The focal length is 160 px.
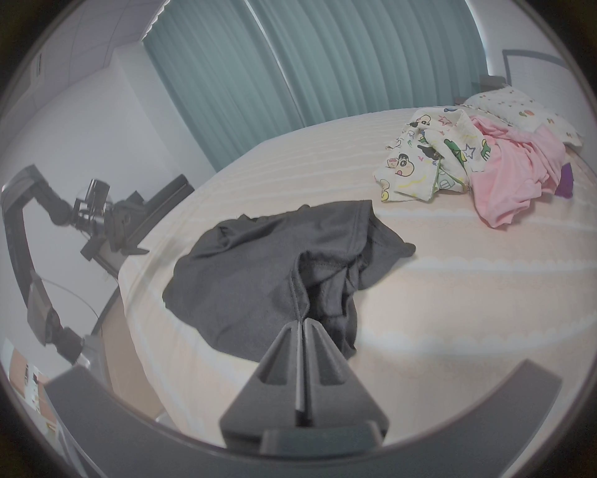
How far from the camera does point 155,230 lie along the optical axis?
62.2 centimetres

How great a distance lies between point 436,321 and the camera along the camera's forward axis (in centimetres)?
9.5

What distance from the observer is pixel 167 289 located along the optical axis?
21.8 centimetres

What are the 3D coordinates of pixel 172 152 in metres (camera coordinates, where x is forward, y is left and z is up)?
(1.647, 1.677, 1.154)

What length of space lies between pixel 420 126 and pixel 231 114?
6.602ft

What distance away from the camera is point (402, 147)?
0.209 meters

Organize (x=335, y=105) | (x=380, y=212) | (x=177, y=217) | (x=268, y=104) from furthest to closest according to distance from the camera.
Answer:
1. (x=268, y=104)
2. (x=335, y=105)
3. (x=177, y=217)
4. (x=380, y=212)

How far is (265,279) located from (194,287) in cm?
11.5

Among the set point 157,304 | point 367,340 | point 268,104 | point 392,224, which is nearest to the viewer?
point 367,340

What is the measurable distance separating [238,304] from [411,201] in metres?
0.245

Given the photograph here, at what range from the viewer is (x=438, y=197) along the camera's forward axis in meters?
0.176

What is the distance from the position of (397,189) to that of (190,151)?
8.634 ft

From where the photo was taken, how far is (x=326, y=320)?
11.5cm

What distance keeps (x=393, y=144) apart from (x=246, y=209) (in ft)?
1.272

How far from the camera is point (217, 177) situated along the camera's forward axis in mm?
825

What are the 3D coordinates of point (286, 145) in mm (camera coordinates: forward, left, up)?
(760, 58, 486)

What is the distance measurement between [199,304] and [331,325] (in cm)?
14.6

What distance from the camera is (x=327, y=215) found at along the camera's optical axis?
17.2cm

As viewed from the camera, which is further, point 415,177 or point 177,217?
point 177,217

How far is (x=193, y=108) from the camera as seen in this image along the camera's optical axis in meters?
1.500

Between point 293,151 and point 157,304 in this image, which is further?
point 293,151

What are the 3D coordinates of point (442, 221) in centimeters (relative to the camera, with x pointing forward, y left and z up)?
(15.1, -17.3, 2.2)

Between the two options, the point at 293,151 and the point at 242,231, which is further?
the point at 293,151
